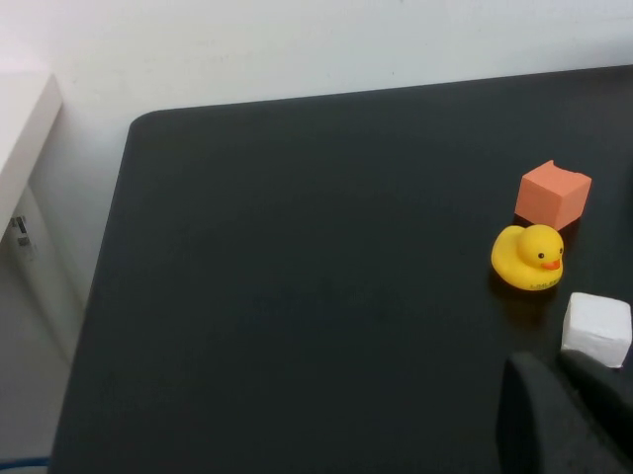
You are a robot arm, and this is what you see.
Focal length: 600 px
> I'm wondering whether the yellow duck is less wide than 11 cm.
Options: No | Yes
Yes
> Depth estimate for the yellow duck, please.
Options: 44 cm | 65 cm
44 cm
